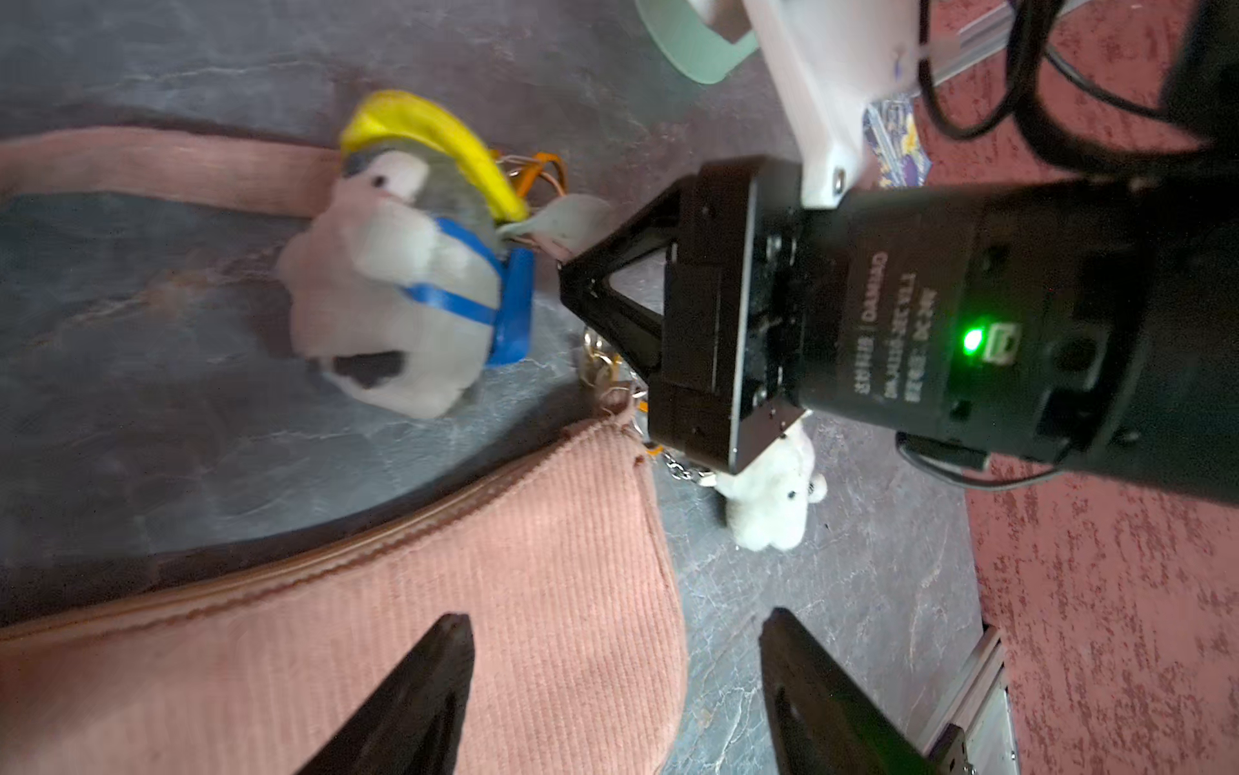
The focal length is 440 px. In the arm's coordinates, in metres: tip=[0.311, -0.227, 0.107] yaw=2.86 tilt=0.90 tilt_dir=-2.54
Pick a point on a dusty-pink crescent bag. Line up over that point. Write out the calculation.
Dusty-pink crescent bag: pixel (469, 576)
Going straight down, the gripper lands at: (477, 569)
Offset right in the picture ≈ -0.003 m
Offset up in the picture ≈ -0.002 m
Picture right, in the arm's axes = (cos(yaw), sin(yaw)) = (cos(2.86), sin(2.86)) = (-0.961, 0.278)
Picture up, in the arm's axes = (-sin(yaw), cos(yaw)) = (-0.278, -0.961)
Move = offset right × picture right + offset up × picture up = -0.003 × (-0.961, 0.278) + (-0.002) × (-0.278, -0.961) = (0.003, 0.001) m
Goal = tip + move = (0.311, -0.227) + (0.003, 0.001) = (0.314, -0.226) m
Length of the move = √(0.003² + 0.001²) = 0.003 m
Lined up to begin with (within 0.02 m)? 0.003 < 0.02, so yes
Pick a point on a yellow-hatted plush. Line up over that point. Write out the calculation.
Yellow-hatted plush: pixel (395, 269)
Going straight down, the gripper lands at: (477, 569)
Offset right in the picture ≈ -0.043 m
Offset up in the picture ≈ 0.080 m
Picture right, in the arm's axes = (cos(yaw), sin(yaw)) = (cos(2.86), sin(2.86)) = (-0.961, 0.278)
Picture up, in the arm's axes = (-sin(yaw), cos(yaw)) = (-0.278, -0.961)
Move = offset right × picture right + offset up × picture up = -0.043 × (-0.961, 0.278) + 0.080 × (-0.278, -0.961) = (0.019, -0.089) m
Goal = tip + move = (0.311, -0.227) + (0.019, -0.089) = (0.330, -0.316) m
Length of the move = √(0.019² + (-0.089)²) = 0.091 m
Lined up to begin with (within 0.02 m)? 0.091 ≥ 0.02, so no
